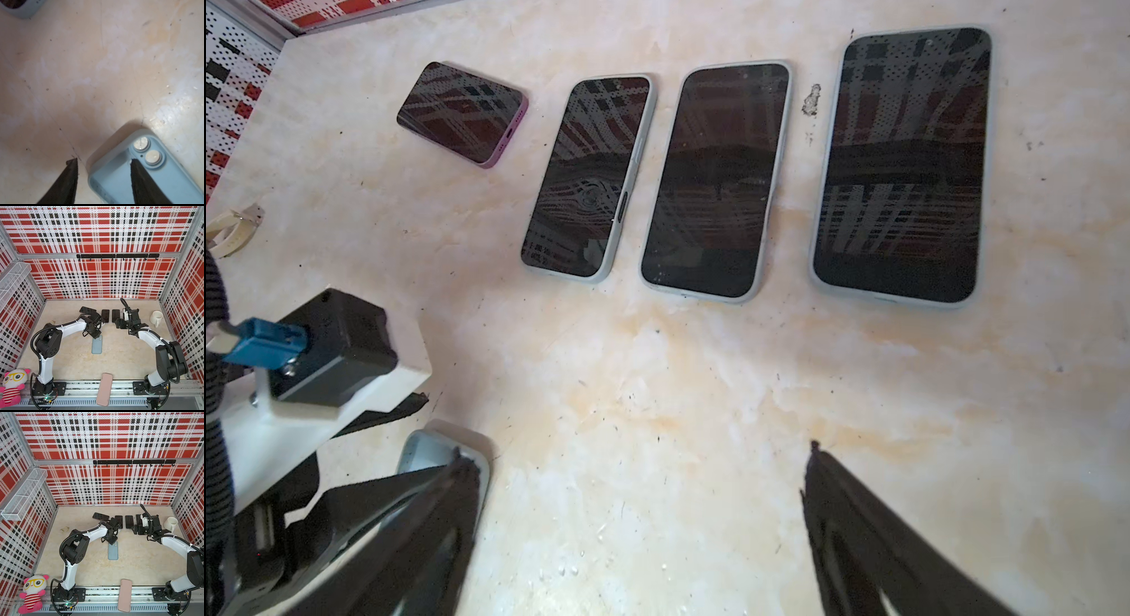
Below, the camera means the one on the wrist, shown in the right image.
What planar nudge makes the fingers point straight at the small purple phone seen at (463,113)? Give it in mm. left 159 / up 54
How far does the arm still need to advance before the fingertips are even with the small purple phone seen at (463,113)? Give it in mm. 310
